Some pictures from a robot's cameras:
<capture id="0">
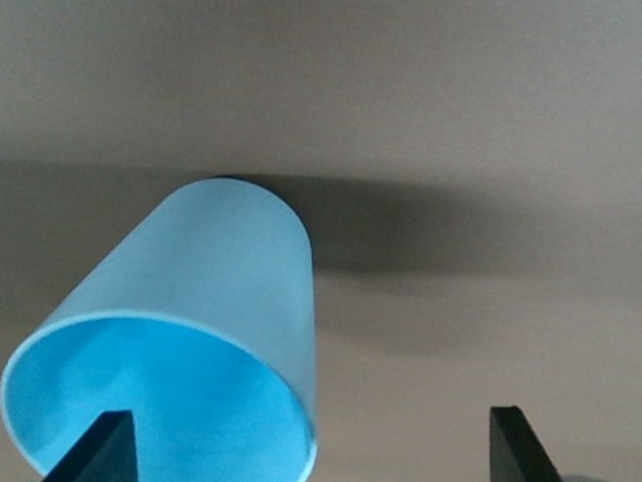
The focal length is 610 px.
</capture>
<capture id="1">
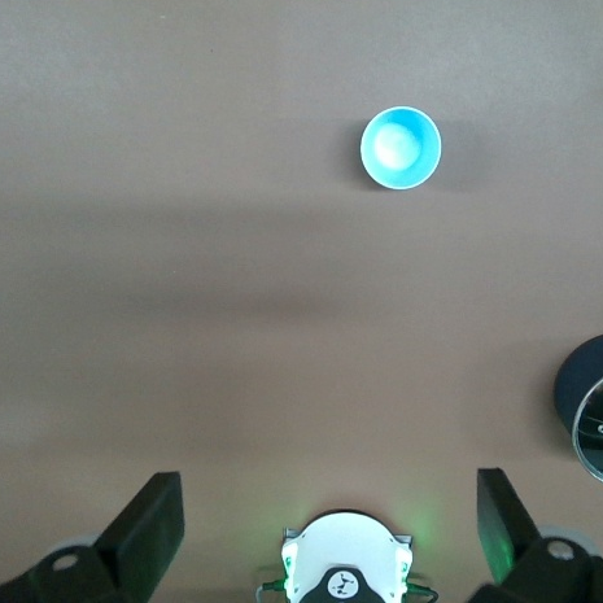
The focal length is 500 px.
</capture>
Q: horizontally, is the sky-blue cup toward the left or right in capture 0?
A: left
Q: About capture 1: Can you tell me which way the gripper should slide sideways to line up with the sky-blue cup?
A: right
